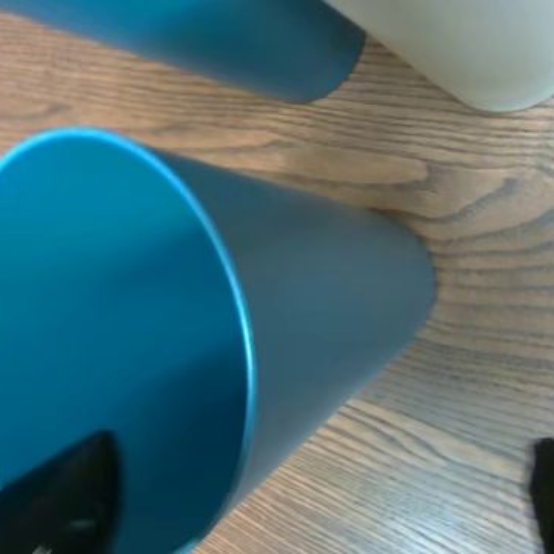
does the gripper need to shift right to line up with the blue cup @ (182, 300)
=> Nope
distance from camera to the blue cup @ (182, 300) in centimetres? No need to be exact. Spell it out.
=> Eighteen centimetres
